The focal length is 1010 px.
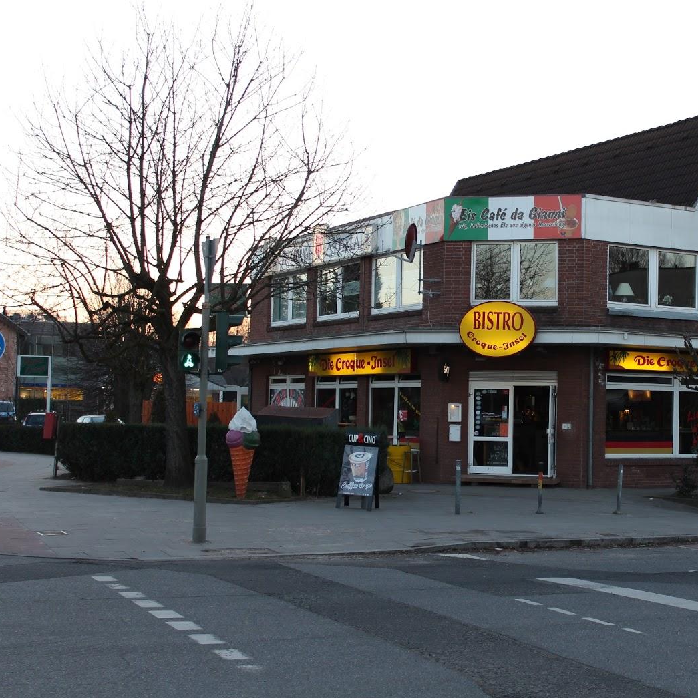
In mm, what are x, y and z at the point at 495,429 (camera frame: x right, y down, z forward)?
(3592, 1976, 24723)

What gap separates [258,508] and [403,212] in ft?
34.5

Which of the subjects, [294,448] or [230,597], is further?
[294,448]

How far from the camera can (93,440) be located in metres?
23.3

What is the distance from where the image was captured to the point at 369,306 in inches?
1081

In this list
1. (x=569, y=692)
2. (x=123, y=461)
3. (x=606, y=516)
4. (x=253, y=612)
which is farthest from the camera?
(x=123, y=461)

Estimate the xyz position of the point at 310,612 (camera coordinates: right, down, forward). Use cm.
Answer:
(-34, 234, 900)

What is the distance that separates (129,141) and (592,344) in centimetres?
1139

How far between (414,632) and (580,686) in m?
1.89

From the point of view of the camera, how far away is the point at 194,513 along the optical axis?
13.7 meters

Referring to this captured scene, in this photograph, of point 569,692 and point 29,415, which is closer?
point 569,692

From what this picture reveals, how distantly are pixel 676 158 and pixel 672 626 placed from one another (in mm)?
20443

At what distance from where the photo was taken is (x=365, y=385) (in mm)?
27703

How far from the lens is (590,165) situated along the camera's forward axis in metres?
29.2

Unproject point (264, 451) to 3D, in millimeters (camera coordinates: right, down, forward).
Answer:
(-1741, 2097, 20745)

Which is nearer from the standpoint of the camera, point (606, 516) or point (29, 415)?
point (606, 516)

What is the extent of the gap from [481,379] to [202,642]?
17817 millimetres

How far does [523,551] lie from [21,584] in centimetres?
724

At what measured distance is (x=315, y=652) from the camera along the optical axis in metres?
7.33

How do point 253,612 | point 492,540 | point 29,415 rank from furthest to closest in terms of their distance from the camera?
point 29,415, point 492,540, point 253,612

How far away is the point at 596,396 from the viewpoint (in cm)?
2412

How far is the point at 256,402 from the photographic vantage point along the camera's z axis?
3296 cm

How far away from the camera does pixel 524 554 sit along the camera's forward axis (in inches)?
559
